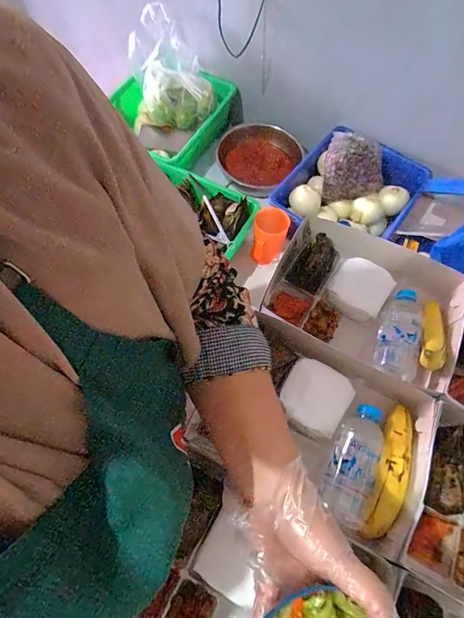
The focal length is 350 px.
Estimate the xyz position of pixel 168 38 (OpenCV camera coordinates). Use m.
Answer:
(-0.168, -0.715, 0.920)

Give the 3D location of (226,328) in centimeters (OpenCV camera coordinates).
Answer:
(-0.5, 1.8, 32.9)

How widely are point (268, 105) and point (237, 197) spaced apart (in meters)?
0.37

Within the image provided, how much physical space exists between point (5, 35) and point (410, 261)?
1.899 ft

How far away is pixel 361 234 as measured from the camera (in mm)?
579

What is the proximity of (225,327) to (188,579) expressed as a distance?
309 mm

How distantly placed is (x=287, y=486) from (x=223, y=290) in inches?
6.97

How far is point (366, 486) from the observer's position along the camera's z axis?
433 mm

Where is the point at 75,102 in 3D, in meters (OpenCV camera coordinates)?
(-0.073, -0.097, 0.164)

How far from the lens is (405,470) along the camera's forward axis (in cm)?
43.3

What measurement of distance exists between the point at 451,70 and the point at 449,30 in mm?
141

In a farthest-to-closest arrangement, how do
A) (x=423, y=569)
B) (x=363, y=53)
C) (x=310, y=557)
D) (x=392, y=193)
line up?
(x=392, y=193), (x=363, y=53), (x=423, y=569), (x=310, y=557)

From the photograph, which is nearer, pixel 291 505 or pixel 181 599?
pixel 291 505

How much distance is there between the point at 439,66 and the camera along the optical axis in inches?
20.43

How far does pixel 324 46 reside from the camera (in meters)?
0.66

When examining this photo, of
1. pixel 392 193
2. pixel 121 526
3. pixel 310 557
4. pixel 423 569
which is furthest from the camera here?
pixel 392 193

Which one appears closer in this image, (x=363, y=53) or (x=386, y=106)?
(x=363, y=53)

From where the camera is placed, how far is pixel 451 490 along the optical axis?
0.41 metres

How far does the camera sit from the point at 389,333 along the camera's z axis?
527 millimetres

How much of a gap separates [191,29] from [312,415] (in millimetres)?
1033

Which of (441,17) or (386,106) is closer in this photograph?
(441,17)

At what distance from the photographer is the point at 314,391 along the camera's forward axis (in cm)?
49.6

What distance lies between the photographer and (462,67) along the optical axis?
1.675 feet
